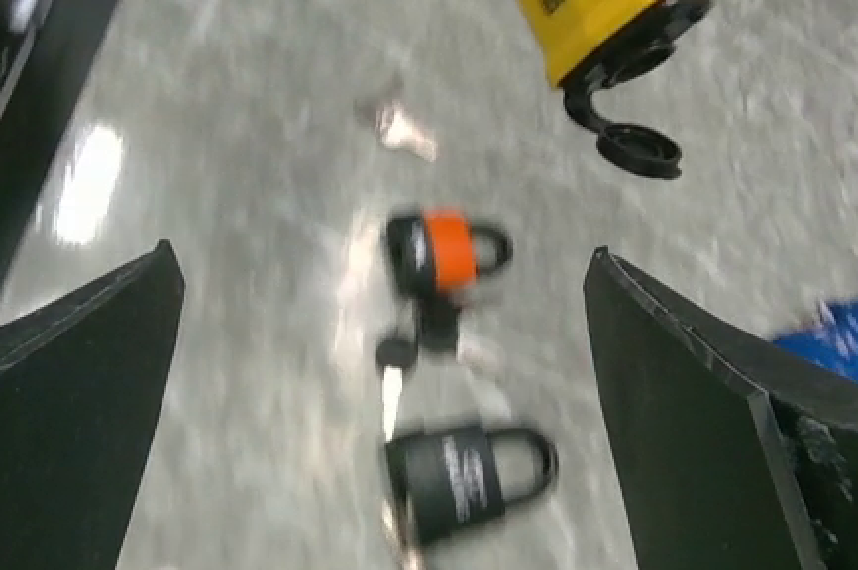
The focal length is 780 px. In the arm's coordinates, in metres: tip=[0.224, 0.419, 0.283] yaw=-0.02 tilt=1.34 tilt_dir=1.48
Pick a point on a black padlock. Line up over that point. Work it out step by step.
Black padlock: at (442, 470)
Where the gripper would land: (246, 444)
Offset right in the image: about 0.092 m
Offset up in the image: about -0.011 m
Image right, in the arm's axes = (cos(yaw), sin(yaw)) = (cos(-0.02), sin(-0.02)) = (1.000, -0.020)
Image up, in the arm's axes = (-sin(yaw), cos(yaw)) = (0.020, 1.000)
Move = offset right * image right + offset up * image up = 0.092 * (1.000, -0.020) + (-0.011) * (0.020, 1.000) = (0.092, -0.013) m
Goal = tip + move = (0.224, 0.419) + (0.092, -0.013) = (0.316, 0.406) m
Length of the move = sqrt(0.092^2 + (-0.013)^2) = 0.093 m
Lined up before moving (within 0.02 m)? 0.093 >= 0.02, so no
